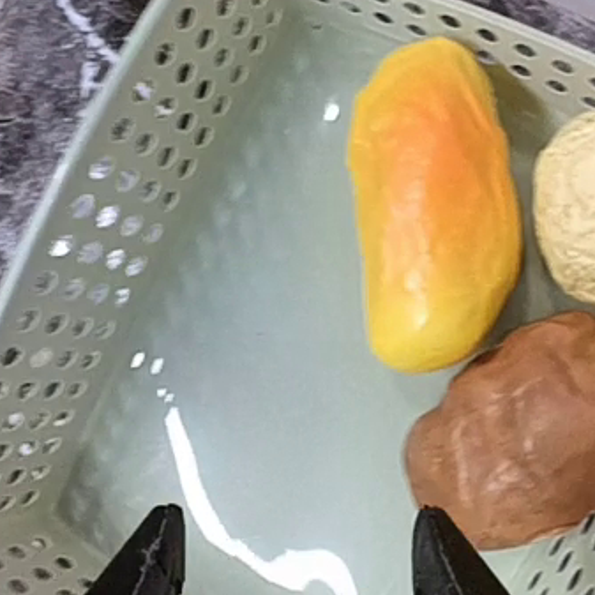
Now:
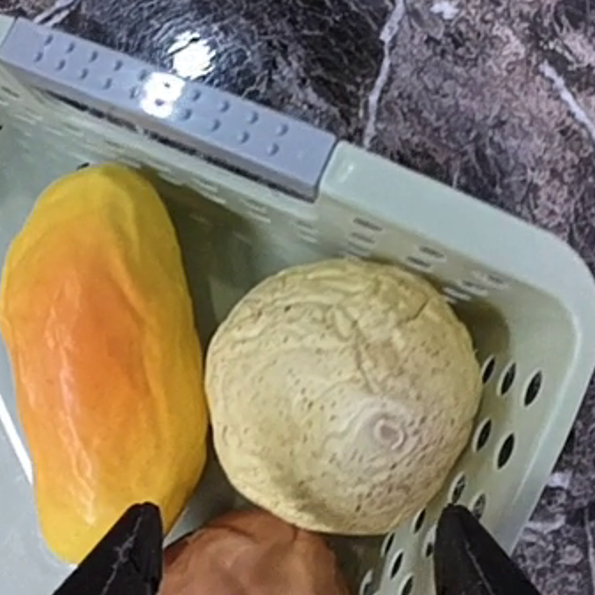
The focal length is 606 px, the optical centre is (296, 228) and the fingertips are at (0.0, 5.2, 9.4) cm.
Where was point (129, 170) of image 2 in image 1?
[458, 43]
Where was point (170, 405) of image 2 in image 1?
[506, 210]
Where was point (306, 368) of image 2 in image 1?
out of view
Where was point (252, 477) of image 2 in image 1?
[591, 240]
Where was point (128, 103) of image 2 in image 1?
out of view
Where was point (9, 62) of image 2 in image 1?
out of view
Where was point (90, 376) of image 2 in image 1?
[450, 174]
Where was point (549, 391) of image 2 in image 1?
out of view
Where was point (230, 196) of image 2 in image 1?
[539, 65]
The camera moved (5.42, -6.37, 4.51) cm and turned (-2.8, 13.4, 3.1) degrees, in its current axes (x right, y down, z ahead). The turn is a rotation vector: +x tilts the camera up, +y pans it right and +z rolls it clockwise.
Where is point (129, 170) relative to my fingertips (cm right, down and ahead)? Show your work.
In image 1: (458, 43)
Lens distortion: too large to triangulate
Depth by eye ≈ 17.1 cm
Right of the camera = (x − centre x) × depth ÷ focal length = (129 − 296) × 17.1 ÷ 606 = -4.7 cm
Down from the camera = (y − centre y) × depth ÷ focal length = (170 − 228) × 17.1 ÷ 606 = -1.6 cm
From the fingertips = (right, down, depth) − fingertips = (-4.7, -1.6, 17.1) − (0.0, 5.2, 9.4) = (-4.7, -6.8, 7.7) cm
Would the fingertips close on that exact spot? no
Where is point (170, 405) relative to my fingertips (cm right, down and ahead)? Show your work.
In image 1: (506, 210)
Lens distortion: small
Corrected for the turn = (506, 210) rotated by (2.8, -13.4, -3.1) degrees = (355, 175)
Shift in y = 175 − 405 = -230 px
Pixels from centre = 175 − 228 = -53 px
Depth = (focal length × move down − pixels from centre × move ahead) ÷ shift = (606 × (-6.37) − (-53) × 4.51) ÷ (-230) = (-3860.22 − (-239.03)) ÷ (-230) = -3621.19 ÷ (-230) = 15.7 cm
Right of the camera ≈ -3.4 cm
Down from the camera ≈ 4.8 cm
From the fingertips = (right, down, depth) − fingertips = (-3.4, 4.8, 15.7) − (0.0, 5.2, 9.4) = (-3.4, -0.4, 6.3) cm
Would the fingertips close on that exact spot? no
